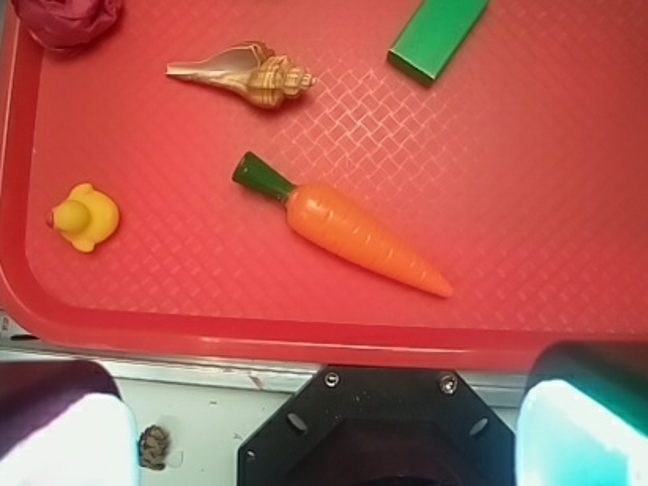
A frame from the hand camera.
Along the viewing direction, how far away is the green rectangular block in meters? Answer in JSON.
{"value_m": 0.272}
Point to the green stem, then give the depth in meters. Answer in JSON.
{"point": [260, 177], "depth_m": 0.261}
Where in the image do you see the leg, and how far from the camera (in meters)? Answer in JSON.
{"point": null, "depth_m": null}
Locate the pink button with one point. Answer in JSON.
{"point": null}
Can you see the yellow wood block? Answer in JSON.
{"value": false}
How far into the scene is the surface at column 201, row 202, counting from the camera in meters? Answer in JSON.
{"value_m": 0.287}
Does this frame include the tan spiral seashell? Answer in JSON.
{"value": true}
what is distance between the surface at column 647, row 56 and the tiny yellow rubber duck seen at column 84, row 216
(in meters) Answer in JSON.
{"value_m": 0.323}
